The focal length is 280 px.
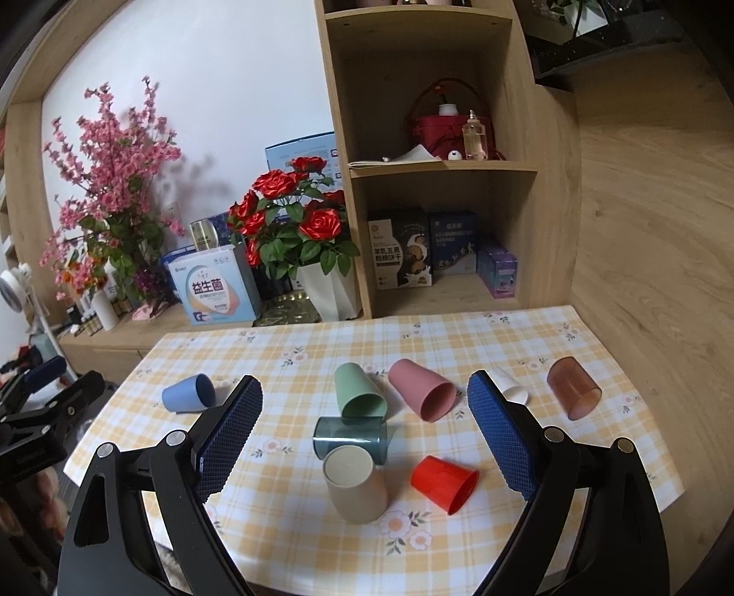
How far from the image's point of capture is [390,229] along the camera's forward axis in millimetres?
789

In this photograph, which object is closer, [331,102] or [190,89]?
[331,102]

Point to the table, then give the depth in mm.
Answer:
[542, 330], 550 mm

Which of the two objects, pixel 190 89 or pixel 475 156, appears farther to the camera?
pixel 190 89

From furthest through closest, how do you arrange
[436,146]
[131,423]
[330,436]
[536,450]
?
[436,146] → [131,423] → [330,436] → [536,450]

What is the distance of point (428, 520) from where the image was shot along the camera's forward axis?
266 millimetres

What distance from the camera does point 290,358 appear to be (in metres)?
0.604

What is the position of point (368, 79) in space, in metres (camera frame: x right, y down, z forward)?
(0.020, -0.701, 0.678)

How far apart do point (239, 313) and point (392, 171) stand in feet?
2.012

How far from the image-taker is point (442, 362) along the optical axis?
0.526 metres

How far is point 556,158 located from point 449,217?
1.327 ft

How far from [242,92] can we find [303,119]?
0.271m

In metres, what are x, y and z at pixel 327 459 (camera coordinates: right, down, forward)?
(-0.037, 0.164, 0.268)

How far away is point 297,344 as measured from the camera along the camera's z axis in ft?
2.124

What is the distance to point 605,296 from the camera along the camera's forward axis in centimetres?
44.7

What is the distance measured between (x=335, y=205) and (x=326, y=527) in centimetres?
63.5

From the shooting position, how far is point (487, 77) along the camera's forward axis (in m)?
0.548

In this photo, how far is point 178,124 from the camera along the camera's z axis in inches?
30.83
